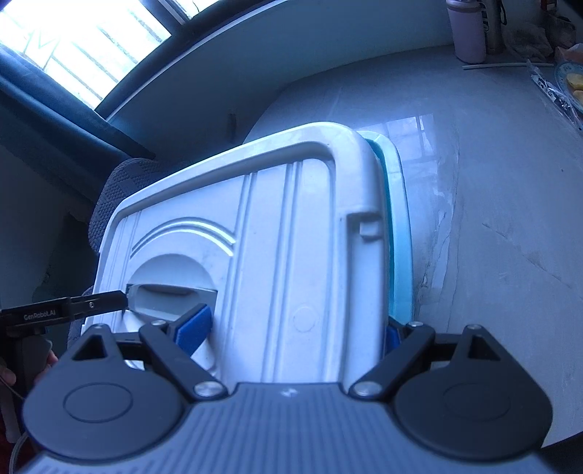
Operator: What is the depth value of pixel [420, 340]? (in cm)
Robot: Roughly 7.6 cm from the viewpoint.
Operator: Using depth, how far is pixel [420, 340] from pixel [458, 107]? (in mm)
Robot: Best guess: 499 mm.
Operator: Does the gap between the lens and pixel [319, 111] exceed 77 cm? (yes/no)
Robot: No.
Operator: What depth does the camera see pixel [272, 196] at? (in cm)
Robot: It's 13.2 cm away.
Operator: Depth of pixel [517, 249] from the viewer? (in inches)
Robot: 9.9 in or so.
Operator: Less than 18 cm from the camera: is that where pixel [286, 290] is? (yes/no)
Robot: Yes.
